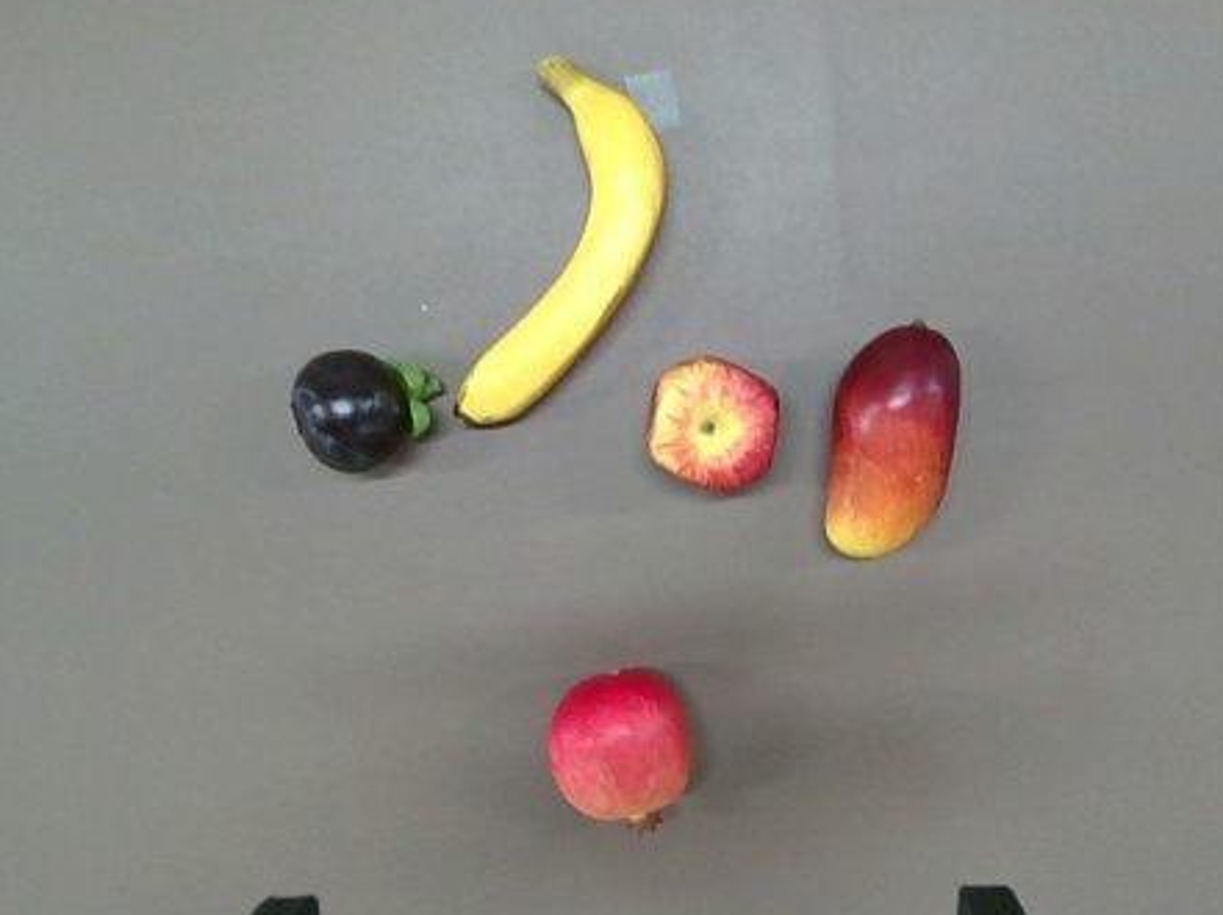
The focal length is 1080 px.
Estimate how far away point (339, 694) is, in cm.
60.1
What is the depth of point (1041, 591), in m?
0.597
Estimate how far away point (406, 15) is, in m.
0.548
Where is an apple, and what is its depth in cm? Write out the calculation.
Position in the image: (716, 428)
Edge pixels: (703, 489), (724, 360)
Size in pixels = √((724 − 703)² + (489 − 360)²) = 131 px
True size ≈ 6.4 cm
Depth = focal length × true size / size in pixels = 1080 × 6.4 / 131 = 52.8 cm
